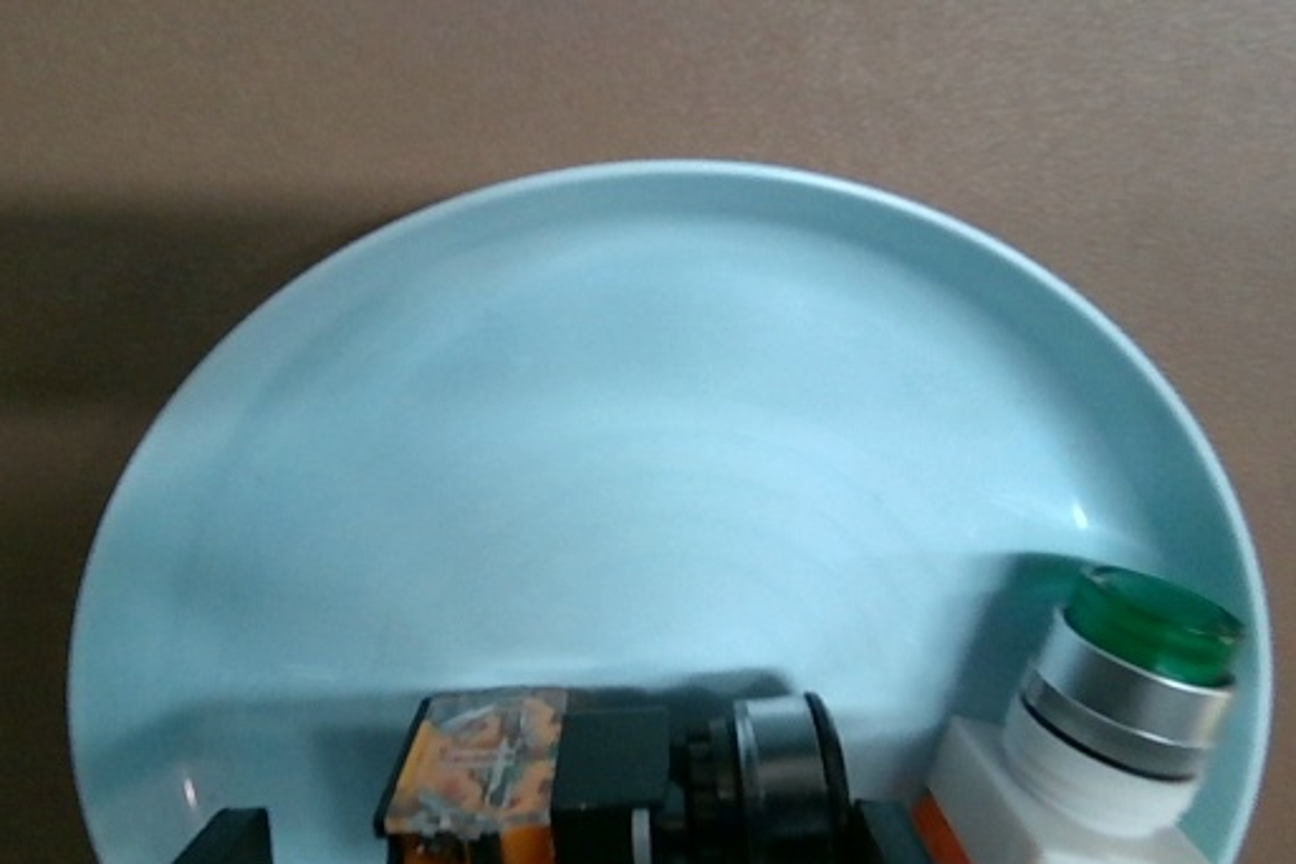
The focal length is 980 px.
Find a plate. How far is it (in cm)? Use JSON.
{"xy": [726, 425], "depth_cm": 15.2}
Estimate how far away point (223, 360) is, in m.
0.14
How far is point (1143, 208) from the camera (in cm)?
14.5
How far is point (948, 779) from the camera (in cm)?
16.3
